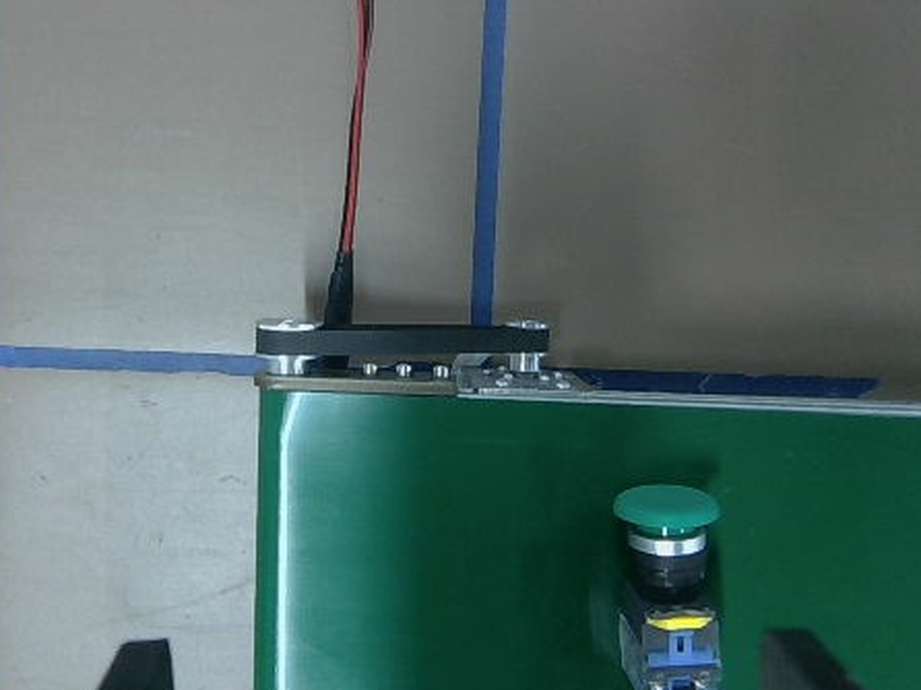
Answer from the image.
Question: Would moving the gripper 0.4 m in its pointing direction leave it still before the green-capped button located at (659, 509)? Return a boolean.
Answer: false

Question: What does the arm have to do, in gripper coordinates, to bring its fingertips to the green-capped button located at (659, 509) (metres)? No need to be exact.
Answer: 0.09 m to the right, 0.04 m down and 0.20 m forward

